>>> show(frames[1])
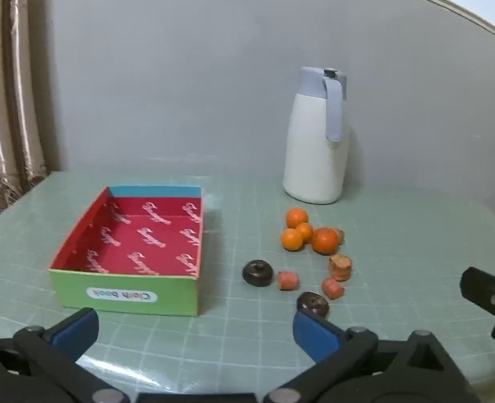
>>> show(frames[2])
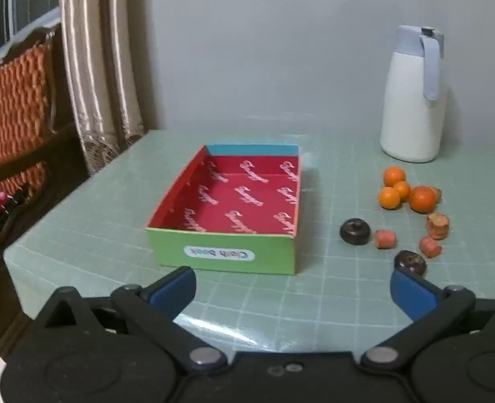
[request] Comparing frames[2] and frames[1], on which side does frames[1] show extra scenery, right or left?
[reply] right
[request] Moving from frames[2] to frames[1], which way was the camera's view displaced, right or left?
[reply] right
